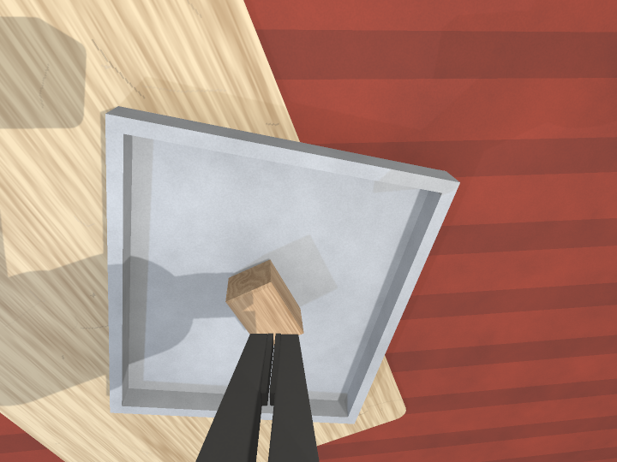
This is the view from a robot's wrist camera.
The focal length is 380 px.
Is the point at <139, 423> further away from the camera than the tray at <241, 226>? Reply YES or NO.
YES
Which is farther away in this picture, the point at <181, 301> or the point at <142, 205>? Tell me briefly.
the point at <181, 301>
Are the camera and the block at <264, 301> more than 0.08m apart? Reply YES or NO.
YES
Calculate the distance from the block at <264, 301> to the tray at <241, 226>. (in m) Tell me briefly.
roughly 0.04m
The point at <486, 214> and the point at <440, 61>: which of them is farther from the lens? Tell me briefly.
The point at <486, 214> is more distant.
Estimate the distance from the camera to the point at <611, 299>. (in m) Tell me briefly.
Approximately 0.26m.
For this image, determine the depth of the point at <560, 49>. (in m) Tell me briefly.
It's about 0.17m away.
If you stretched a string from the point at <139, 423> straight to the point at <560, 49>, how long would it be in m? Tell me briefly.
Somewhere around 0.33m.
